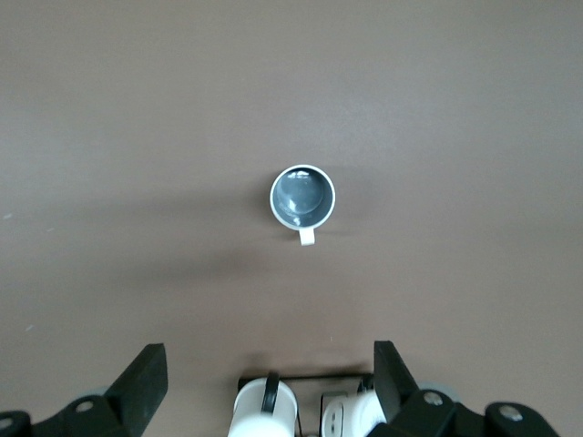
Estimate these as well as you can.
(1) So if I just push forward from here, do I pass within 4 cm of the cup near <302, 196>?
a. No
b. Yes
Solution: a. No
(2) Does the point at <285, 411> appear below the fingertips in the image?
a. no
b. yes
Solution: b. yes
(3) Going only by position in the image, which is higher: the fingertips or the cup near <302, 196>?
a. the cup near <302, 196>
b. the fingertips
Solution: a. the cup near <302, 196>
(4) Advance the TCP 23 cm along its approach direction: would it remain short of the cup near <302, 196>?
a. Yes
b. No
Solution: a. Yes
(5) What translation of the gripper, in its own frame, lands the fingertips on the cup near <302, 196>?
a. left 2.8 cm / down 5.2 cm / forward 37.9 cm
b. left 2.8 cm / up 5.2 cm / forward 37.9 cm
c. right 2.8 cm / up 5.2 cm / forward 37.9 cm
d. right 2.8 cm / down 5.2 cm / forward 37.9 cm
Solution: c. right 2.8 cm / up 5.2 cm / forward 37.9 cm
